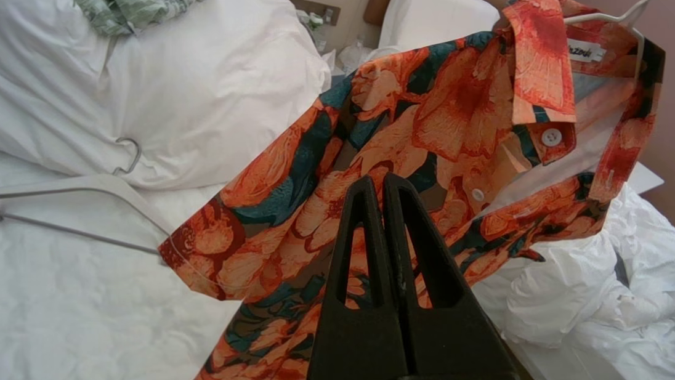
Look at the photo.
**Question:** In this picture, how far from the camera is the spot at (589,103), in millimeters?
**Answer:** Maybe 346mm.

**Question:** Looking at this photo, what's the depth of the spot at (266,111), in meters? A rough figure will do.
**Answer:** It's about 1.09m away.

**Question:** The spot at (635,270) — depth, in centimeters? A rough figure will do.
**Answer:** 129cm from the camera.

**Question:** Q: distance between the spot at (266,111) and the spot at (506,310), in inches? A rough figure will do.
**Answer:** 37in

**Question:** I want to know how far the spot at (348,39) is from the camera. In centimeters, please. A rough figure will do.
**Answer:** 213cm.

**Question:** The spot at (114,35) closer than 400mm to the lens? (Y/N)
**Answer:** N

